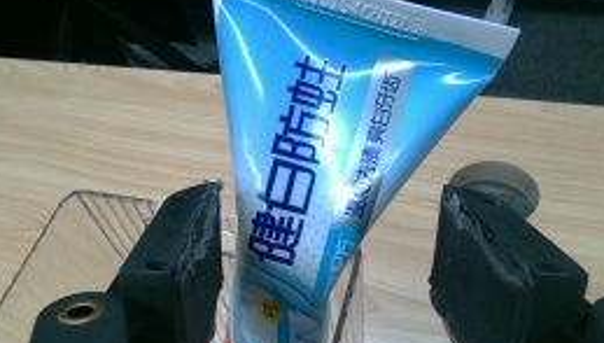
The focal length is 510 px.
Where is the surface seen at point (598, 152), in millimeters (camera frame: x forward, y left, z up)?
(301, -173, 10)

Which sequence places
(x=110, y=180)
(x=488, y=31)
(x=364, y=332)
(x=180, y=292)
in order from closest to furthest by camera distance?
1. (x=180, y=292)
2. (x=488, y=31)
3. (x=364, y=332)
4. (x=110, y=180)

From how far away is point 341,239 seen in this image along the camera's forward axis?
10.1 centimetres

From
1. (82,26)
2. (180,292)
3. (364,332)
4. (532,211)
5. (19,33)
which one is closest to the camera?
(180,292)

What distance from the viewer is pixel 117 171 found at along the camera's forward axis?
363mm

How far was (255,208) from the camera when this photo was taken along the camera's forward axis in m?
0.100

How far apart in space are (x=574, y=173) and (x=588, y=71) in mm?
1137

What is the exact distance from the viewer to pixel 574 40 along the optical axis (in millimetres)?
1355

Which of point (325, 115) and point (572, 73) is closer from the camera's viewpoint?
point (325, 115)

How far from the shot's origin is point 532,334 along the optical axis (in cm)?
7.2

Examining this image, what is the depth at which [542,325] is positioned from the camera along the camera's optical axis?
0.072 metres

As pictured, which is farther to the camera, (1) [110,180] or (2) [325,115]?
(1) [110,180]

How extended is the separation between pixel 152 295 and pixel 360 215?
45mm

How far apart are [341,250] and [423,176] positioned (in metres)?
0.220

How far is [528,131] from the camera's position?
0.322m

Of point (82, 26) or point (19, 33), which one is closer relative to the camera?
point (19, 33)

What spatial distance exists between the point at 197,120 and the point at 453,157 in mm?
190

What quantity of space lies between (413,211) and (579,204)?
3.47 inches

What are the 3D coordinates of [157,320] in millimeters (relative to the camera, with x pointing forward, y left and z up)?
(72, 21, -22)

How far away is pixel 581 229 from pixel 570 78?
113.8 cm

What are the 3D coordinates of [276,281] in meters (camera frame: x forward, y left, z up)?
(0.104, 0.005, -0.023)

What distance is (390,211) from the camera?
0.972ft

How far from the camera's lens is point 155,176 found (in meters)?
0.352
